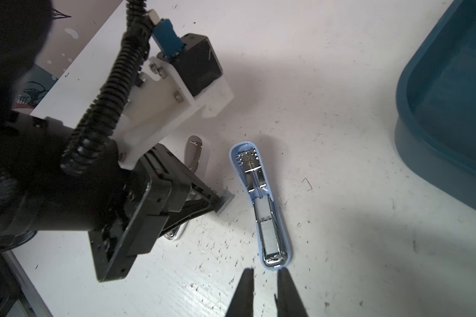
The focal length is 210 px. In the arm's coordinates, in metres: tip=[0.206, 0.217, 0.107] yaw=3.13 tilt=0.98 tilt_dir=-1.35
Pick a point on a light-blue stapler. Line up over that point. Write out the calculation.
Light-blue stapler: pixel (259, 201)
Going straight down, the gripper lands at: (300, 274)
Offset right in the image ≈ -0.030 m
Offset up in the image ≈ 0.058 m
Image right, in the arm's axes = (cos(yaw), sin(yaw)) = (cos(3.13), sin(3.13)) = (-1.000, 0.012)
Image up, in the arm's axes = (-sin(yaw), cos(yaw)) = (-0.012, -1.000)
Move = offset right × image right + offset up × image up = -0.030 × (-1.000, 0.012) + 0.058 × (-0.012, -1.000) = (0.029, -0.058) m
New position = tip + move = (0.206, 0.217) + (0.029, -0.058) = (0.235, 0.159) m
Length of the move = √(0.029² + (-0.058)²) = 0.065 m
Lined up already (within 0.02 m)? 0.065 ≥ 0.02, so no
